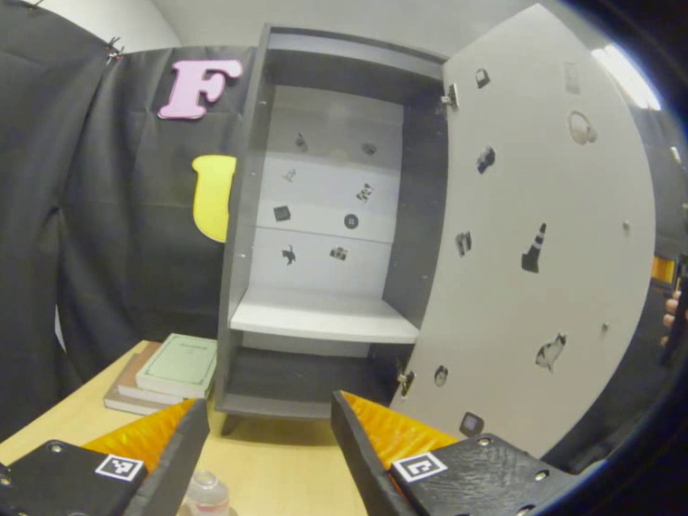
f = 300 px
Question: Quick one: depth of the spot at pixel (488, 348)? Roughly is fine. Say it as you would aloud.
Answer: three hundred forty millimetres

Question: depth from camera for the spot at pixel (156, 368)
Roughly is fine. Say it as you would aloud.
Answer: five hundred forty-seven millimetres

Question: Distance of the spot at pixel (377, 333) from the lens? Roughly is fine. Say it as you would aloud.
Answer: five hundred twenty-eight millimetres

Question: I want the one farther from the camera, the spot at pixel (367, 283) or the spot at pixel (498, 168).
Answer: the spot at pixel (367, 283)

Question: Tell me which of the spot at pixel (222, 103) and the spot at pixel (304, 448) sits nearer to the lens.
Answer: the spot at pixel (304, 448)

Question: I want to know how far the spot at pixel (367, 283) is from the spot at pixel (377, 333). Roughly is fine. Say it as you would aloud.
Answer: two hundred ninety-one millimetres

Question: From the spot at pixel (304, 448), how far is the spot at pixel (498, 168)? Roughly is fine. Say it as you would aloud.
Answer: seven hundred thirty-four millimetres

